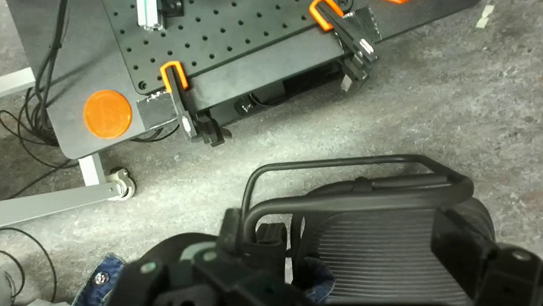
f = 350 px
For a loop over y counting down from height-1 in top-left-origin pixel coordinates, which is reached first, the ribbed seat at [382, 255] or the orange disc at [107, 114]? the ribbed seat
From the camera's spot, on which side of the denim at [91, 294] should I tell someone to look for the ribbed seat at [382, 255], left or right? right
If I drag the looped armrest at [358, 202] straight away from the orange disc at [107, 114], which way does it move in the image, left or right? right
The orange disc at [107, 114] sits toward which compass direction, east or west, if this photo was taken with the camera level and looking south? east
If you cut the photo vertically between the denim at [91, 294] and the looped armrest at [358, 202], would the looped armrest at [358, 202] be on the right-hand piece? yes
